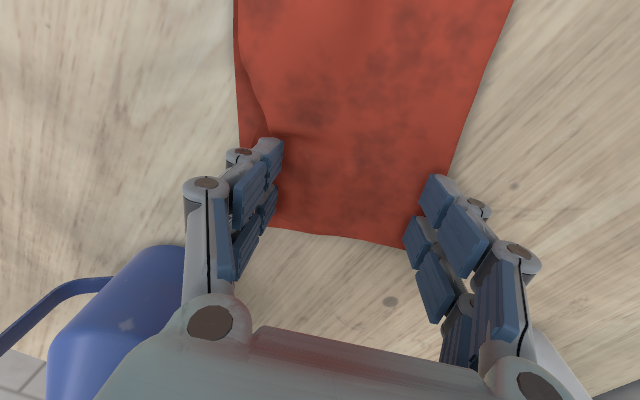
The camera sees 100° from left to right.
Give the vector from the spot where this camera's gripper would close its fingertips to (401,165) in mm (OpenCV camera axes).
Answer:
(31, -23, 4)

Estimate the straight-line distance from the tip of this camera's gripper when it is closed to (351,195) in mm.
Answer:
17

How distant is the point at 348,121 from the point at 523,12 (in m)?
0.088

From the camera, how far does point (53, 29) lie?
132 millimetres

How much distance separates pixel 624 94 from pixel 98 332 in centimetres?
28.1

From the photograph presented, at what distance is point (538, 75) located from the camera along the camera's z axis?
0.425 feet

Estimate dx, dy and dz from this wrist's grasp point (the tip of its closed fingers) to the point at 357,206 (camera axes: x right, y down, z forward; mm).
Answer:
(8, 1, 20)

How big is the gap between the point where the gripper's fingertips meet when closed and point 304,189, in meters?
0.029

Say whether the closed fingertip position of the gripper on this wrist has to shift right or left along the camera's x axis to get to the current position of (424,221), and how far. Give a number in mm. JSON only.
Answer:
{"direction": "right", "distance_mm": 45}

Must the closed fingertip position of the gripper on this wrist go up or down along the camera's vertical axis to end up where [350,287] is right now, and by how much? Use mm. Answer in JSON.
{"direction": "down", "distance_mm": 63}

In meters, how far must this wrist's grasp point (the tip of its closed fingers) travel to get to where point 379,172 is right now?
0.028

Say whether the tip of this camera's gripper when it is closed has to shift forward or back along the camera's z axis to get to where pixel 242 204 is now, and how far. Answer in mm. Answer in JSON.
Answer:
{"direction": "back", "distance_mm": 49}

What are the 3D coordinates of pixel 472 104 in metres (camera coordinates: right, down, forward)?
(0.077, -0.049, 0.137)

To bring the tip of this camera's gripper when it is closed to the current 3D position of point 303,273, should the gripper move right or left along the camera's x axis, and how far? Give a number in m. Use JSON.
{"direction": "left", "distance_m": 0.027}

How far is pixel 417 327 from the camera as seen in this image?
0.223 metres

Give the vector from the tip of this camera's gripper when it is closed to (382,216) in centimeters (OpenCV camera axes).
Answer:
(2.4, 0.7, 2.1)

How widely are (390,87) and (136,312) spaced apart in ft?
0.575

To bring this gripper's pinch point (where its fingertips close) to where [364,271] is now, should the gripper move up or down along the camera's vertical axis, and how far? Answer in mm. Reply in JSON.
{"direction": "down", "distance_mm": 49}

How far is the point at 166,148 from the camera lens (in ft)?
0.520

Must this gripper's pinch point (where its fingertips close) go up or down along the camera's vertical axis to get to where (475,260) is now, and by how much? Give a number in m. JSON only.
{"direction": "down", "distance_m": 0.019}
